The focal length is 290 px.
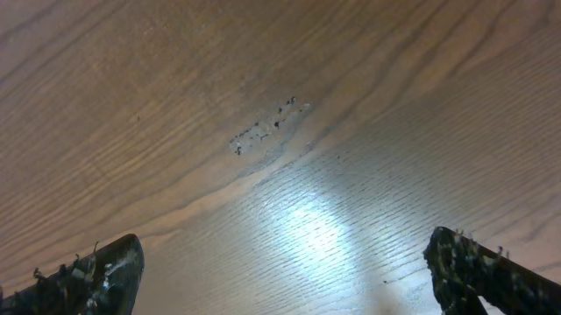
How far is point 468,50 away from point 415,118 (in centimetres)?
6.4

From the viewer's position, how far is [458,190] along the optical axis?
26.1cm

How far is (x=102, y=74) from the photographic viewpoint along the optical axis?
0.247 meters

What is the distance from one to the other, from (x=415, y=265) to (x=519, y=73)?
0.198 m

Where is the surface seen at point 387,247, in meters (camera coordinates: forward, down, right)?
(0.285, 0.092, 0.111)

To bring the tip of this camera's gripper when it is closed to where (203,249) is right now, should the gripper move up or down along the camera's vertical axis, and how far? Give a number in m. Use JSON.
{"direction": "down", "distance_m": 0.065}

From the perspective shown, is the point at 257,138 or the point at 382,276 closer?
the point at 257,138

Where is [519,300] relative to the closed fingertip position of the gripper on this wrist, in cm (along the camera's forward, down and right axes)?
(-3.4, -0.4, 5.2)

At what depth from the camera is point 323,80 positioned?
0.237 m

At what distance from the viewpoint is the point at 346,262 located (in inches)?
11.61

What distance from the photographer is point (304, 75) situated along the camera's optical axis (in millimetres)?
237

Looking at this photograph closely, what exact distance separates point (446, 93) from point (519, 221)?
0.489ft

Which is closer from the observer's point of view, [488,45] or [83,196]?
[488,45]

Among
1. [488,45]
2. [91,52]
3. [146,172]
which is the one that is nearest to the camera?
[488,45]

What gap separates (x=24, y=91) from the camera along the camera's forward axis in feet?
0.842

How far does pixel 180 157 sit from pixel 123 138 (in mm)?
56

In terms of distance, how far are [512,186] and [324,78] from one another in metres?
0.199

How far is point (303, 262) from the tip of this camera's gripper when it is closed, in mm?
219

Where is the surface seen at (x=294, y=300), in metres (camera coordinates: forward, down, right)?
(0.315, 0.161, 0.019)

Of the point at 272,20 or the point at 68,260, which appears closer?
the point at 272,20

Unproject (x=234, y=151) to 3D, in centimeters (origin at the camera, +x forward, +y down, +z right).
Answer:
(26.3, -0.4, -4.0)

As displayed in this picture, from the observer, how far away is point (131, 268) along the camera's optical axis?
89 mm

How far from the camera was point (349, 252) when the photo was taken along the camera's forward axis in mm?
290

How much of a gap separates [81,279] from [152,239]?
0.257 meters

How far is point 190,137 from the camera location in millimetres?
261

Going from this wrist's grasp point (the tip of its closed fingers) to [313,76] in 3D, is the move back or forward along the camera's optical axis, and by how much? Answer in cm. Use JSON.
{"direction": "forward", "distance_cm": 14.2}

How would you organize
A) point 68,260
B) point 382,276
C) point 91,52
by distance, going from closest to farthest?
1. point 91,52
2. point 382,276
3. point 68,260
